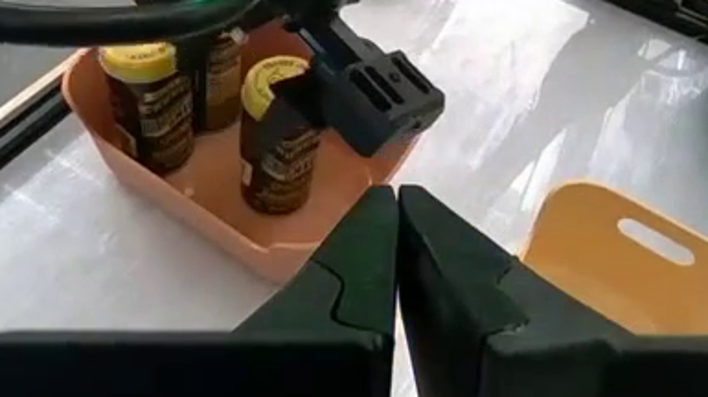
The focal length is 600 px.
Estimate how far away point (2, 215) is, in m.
0.379
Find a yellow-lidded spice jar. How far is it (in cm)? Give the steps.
Location: (151, 98)
Edges: (115, 115), (192, 96)
Size in the image = √((192 − 115)² + (115 − 96)²) = 79 px
Real size ≈ 4.8 cm
Distance = focal length × real size ÷ size in the image = 600 × 4.8 ÷ 79 = 36.5 cm
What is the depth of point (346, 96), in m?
0.236
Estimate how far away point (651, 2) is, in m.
0.630
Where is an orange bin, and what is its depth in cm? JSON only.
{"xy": [659, 278], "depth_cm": 37.7}
